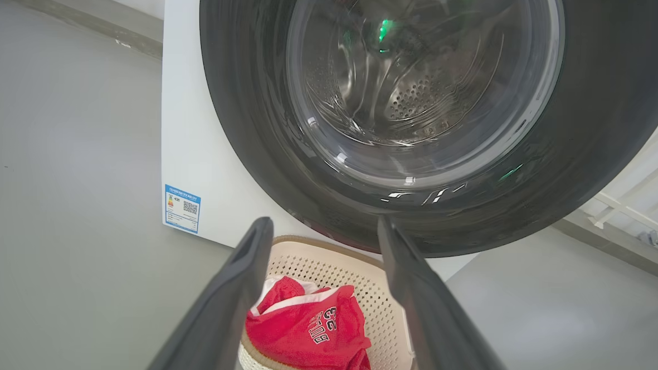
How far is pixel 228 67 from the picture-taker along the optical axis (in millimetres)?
327

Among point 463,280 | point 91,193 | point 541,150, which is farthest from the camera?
point 463,280

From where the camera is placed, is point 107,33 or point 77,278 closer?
point 77,278

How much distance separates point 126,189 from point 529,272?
4.331ft

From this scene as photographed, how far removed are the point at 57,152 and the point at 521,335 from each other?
1.29 m

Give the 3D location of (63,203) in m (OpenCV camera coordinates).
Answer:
(-0.542, 0.038, 0.530)

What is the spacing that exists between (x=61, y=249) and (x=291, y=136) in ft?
1.57

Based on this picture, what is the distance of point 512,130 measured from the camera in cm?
35.7

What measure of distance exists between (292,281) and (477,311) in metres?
0.58

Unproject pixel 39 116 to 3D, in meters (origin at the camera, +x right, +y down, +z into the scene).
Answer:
(-0.751, -0.176, 0.655)

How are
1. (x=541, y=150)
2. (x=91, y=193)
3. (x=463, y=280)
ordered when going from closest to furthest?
(x=541, y=150)
(x=91, y=193)
(x=463, y=280)

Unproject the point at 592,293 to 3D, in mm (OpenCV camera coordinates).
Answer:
(1060, 437, 1080)

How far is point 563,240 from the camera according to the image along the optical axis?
52.59 inches

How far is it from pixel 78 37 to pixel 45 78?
13.36 inches

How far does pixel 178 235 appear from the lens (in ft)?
1.92

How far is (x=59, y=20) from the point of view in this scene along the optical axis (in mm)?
981

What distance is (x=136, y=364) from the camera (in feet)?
1.31

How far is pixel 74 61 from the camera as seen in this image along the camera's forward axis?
86.1 centimetres

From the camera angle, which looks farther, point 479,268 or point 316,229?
point 479,268

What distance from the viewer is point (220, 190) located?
492 millimetres

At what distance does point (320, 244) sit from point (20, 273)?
507mm

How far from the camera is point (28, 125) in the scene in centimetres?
62.5
